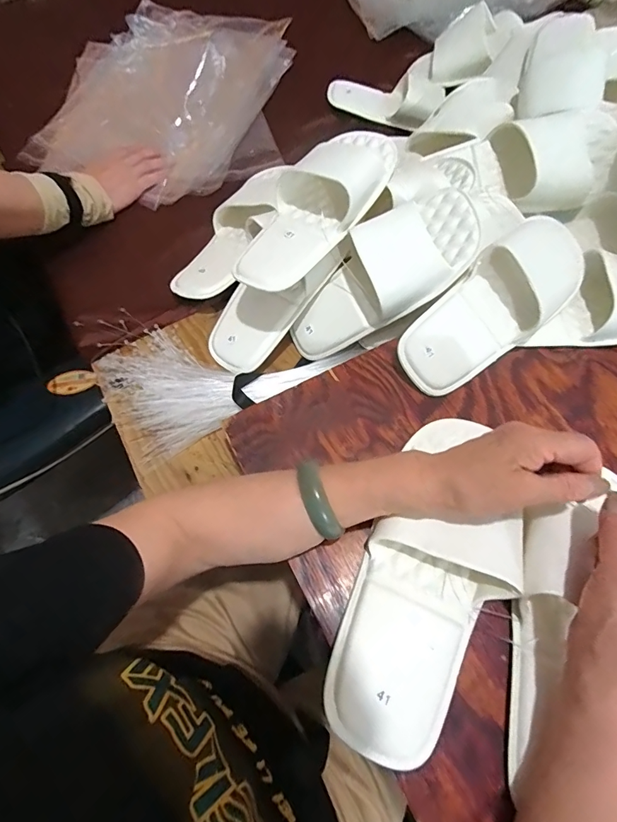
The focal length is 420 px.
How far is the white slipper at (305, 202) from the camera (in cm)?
44.0
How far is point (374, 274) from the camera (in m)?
0.420
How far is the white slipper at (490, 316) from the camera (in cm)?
42.3
